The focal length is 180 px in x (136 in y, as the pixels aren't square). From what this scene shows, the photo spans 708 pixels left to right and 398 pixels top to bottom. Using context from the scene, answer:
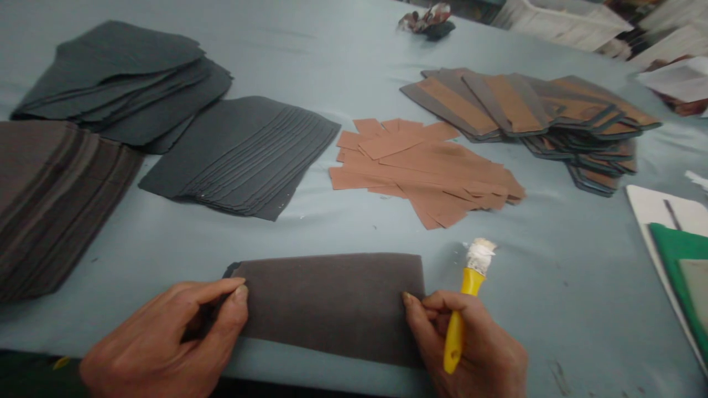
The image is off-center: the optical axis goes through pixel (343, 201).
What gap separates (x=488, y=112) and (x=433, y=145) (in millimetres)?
194

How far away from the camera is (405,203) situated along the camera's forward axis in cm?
25.5

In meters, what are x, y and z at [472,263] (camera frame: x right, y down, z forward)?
(0.142, 0.091, 0.193)

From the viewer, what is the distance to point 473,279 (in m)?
0.18

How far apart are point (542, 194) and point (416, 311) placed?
336 mm

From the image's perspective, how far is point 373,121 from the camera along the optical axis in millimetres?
322

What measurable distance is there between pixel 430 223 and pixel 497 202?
0.12 m

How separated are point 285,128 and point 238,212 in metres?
0.17

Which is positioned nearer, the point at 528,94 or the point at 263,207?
the point at 263,207

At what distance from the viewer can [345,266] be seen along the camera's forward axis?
204 mm

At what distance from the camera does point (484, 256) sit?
0.651ft

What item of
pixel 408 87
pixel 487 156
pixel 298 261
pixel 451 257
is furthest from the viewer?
pixel 408 87

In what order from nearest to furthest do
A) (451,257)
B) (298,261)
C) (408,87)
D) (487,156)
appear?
(298,261) → (451,257) → (487,156) → (408,87)

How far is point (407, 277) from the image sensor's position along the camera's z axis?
0.678ft

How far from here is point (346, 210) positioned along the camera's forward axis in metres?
0.24

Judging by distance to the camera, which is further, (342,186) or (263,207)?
(342,186)

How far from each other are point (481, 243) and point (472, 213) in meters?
0.07

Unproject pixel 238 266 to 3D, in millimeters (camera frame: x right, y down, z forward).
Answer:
(-112, 93, 188)

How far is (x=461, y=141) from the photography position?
336 millimetres

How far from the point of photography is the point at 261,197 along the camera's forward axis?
8.38 inches

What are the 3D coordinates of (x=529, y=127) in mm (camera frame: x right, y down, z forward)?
(353, -186, 332)

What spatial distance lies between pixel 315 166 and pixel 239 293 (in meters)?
0.21

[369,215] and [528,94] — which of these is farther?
[528,94]
